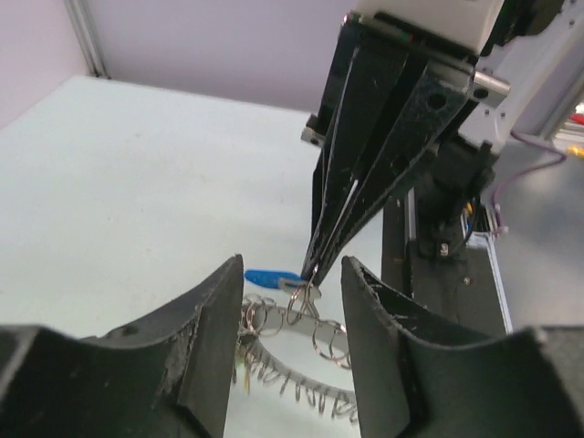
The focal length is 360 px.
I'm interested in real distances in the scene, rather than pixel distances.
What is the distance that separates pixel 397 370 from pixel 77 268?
510 mm

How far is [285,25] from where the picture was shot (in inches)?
27.97

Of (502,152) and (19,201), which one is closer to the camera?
(19,201)

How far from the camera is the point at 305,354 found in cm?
41.6

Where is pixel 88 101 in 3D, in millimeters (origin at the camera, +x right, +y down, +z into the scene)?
(-430, -251, 737)

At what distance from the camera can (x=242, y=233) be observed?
52.9 centimetres

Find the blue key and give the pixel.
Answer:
(267, 276)

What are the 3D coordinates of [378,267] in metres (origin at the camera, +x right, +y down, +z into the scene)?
(0.118, 0.065, 0.506)

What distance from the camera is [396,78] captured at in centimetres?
16.0

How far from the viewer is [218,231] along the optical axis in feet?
1.736

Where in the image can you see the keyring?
(278, 321)

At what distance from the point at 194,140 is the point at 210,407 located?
0.637m

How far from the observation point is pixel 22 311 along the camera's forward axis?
428 mm

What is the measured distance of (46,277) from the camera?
0.460 meters

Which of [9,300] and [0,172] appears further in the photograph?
[0,172]

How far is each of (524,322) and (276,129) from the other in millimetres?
528

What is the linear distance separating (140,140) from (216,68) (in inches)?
10.41

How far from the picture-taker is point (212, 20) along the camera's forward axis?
730 mm
